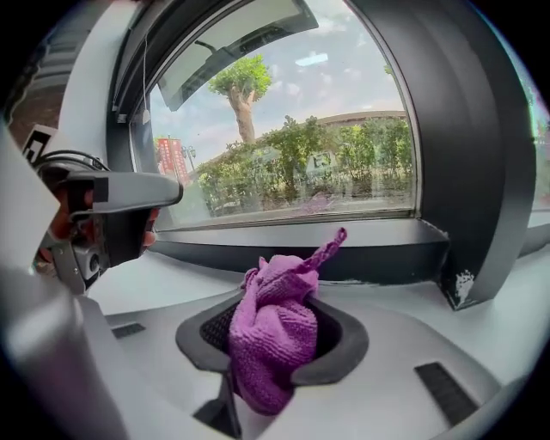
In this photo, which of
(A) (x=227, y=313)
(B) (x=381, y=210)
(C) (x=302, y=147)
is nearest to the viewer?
(A) (x=227, y=313)

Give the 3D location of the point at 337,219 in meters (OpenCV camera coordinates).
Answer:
(0.067, -0.003, 0.132)

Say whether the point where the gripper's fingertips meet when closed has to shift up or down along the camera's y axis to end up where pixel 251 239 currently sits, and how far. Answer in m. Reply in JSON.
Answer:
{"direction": "up", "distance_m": 0.035}

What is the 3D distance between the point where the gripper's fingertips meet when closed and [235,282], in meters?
0.058

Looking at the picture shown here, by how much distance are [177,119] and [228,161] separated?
0.250 meters

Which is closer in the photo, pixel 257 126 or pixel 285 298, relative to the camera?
pixel 285 298

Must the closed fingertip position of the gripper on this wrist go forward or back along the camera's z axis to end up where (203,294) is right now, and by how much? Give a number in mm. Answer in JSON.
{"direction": "forward", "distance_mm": 31}

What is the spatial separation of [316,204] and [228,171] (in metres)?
0.179

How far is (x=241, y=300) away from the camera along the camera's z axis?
0.265ft

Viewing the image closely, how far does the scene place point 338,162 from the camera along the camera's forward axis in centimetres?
16.0

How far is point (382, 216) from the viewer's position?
0.372 ft

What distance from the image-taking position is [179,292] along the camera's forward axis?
5.28 inches

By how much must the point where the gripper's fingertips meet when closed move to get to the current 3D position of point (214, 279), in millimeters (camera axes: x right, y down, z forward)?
(-73, 22, 47)

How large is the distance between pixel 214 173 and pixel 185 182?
0.121 meters

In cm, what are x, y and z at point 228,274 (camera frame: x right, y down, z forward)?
(-6.2, 6.8, 15.9)

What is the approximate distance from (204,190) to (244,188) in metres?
0.118

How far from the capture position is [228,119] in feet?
0.663

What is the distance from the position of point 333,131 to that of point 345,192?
0.086 m

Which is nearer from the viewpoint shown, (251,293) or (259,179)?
(251,293)

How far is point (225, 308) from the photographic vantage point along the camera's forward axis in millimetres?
69

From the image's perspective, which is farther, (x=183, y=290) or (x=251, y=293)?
(x=183, y=290)

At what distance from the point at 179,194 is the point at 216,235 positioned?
0.080 metres

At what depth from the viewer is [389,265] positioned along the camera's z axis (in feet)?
0.309

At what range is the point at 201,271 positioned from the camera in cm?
17.4

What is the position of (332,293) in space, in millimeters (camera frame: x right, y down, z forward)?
(52, 65, 105)

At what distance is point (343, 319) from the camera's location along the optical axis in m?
0.055

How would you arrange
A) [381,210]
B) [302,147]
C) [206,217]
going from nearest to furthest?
[381,210], [302,147], [206,217]
